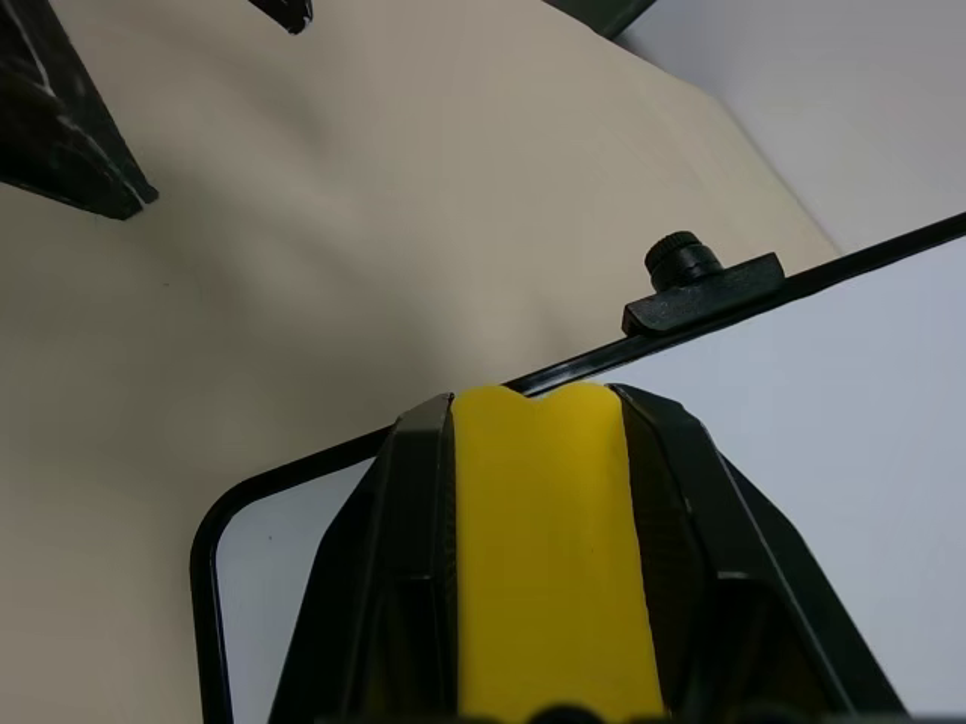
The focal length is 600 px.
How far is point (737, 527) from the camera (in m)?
0.07
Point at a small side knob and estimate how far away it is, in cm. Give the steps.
Location: (679, 261)
Edges: (648, 272), (707, 247)
Apparent size = √((707 - 648)² + (272 - 247)²) = 64 px
Real size ≈ 1.3 cm
Distance = focal length · real size / apparent size = 600 · 1.3 / 64 = 12.2 cm
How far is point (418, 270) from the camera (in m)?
0.22
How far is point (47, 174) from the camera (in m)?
0.08
